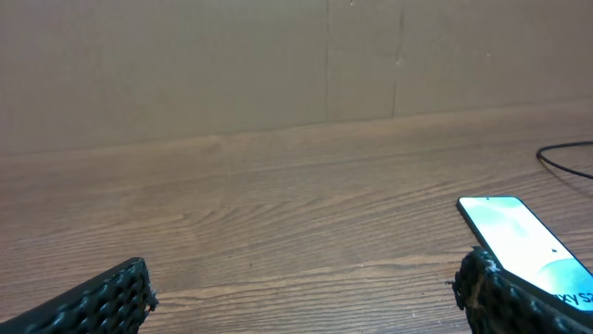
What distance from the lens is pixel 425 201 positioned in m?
0.39

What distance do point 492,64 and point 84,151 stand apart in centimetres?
83.7

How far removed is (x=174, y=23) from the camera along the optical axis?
0.51m

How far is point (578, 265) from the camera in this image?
11.06 inches

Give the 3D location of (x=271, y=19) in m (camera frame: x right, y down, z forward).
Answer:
(-0.045, -0.260, 0.529)

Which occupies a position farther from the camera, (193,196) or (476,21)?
(476,21)

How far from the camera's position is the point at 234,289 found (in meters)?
0.28

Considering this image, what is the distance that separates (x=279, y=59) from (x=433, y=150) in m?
0.32

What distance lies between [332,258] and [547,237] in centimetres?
22.6

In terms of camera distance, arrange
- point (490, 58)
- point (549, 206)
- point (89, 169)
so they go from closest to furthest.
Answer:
point (549, 206), point (89, 169), point (490, 58)

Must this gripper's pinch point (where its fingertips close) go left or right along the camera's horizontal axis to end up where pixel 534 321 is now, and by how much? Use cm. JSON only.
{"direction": "right", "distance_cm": 5.4}

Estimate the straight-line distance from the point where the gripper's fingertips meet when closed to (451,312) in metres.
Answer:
0.23

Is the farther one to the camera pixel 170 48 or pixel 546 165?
pixel 170 48

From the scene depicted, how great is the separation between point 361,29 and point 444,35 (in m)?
0.17

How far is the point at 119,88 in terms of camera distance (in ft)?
1.78

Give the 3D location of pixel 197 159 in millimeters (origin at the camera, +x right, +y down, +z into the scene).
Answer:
(-172, -15, 519)

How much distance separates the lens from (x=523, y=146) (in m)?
0.50

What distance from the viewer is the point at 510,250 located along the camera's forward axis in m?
0.30

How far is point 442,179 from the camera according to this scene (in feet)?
1.41

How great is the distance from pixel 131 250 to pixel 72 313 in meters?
0.31

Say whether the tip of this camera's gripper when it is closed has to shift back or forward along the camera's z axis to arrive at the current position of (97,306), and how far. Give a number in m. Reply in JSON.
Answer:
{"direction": "back", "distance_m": 0.026}

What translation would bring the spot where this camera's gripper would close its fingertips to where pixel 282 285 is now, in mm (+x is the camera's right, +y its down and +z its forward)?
(-13, 78, 191)

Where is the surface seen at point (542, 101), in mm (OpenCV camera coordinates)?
(564, -152, 684)

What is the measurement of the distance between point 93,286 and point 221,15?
53.6 centimetres

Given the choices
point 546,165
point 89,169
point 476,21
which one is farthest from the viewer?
point 476,21

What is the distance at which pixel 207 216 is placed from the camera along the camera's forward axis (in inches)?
15.01

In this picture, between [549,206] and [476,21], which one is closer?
[549,206]
